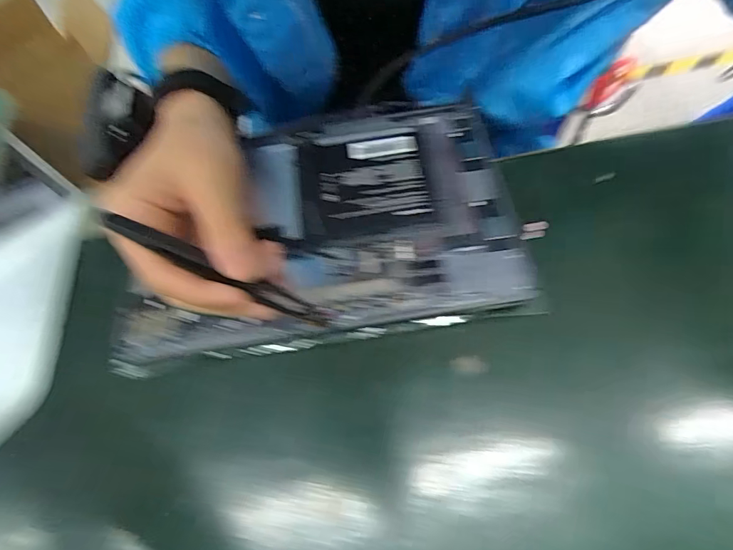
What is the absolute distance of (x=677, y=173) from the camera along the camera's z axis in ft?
1.58

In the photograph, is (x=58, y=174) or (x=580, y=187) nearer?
(x=580, y=187)

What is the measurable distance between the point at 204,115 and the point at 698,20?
1.416 feet

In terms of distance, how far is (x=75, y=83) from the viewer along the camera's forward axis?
1.07 meters

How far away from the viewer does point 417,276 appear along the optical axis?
27.7cm

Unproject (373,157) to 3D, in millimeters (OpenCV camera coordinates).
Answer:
(5, -88, 322)

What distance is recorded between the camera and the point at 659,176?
49.6 centimetres

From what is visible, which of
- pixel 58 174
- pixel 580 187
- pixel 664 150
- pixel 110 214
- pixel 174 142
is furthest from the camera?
pixel 58 174

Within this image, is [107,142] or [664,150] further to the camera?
[664,150]

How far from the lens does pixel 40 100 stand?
3.041 ft

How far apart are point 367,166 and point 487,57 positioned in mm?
110

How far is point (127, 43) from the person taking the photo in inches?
14.01

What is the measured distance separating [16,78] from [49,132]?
13.8 cm

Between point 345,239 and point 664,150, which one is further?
point 664,150

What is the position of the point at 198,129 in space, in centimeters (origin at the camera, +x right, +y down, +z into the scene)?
(-9.9, -8.6, 25.5)

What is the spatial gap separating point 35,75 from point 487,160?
1122mm

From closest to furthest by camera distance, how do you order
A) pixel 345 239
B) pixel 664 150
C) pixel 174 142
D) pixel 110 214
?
pixel 110 214
pixel 174 142
pixel 345 239
pixel 664 150

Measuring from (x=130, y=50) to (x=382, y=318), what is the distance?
309 millimetres

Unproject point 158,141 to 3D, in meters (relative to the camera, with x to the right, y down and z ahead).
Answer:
(-0.124, -0.080, 0.258)

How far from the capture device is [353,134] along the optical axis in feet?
1.09

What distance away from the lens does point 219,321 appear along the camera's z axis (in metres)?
0.27

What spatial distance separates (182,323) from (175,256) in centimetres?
7.5

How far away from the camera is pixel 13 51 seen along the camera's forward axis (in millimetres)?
949
